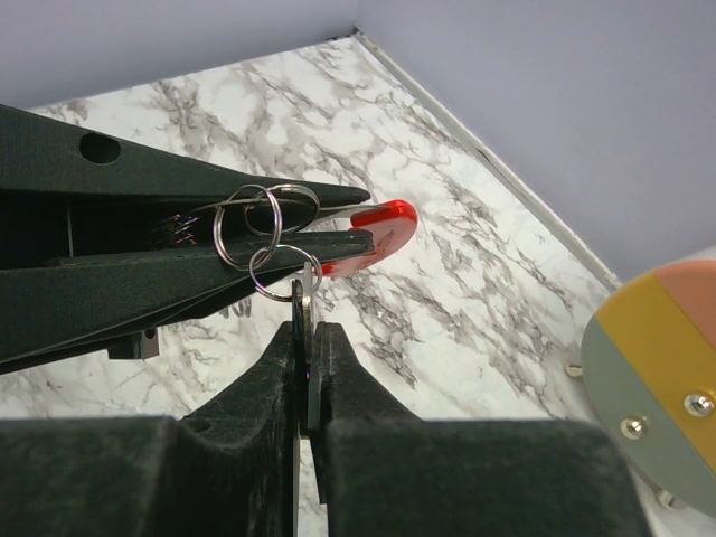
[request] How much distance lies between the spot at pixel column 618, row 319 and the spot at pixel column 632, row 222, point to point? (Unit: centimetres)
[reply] 21.3 cm
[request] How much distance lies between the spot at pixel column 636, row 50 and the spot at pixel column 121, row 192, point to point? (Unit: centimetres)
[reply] 60.6 cm
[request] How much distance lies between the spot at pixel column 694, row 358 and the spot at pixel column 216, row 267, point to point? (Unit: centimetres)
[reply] 44.6 cm
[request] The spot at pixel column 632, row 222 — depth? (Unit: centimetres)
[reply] 63.5 cm
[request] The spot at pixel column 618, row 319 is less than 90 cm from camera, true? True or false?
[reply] True
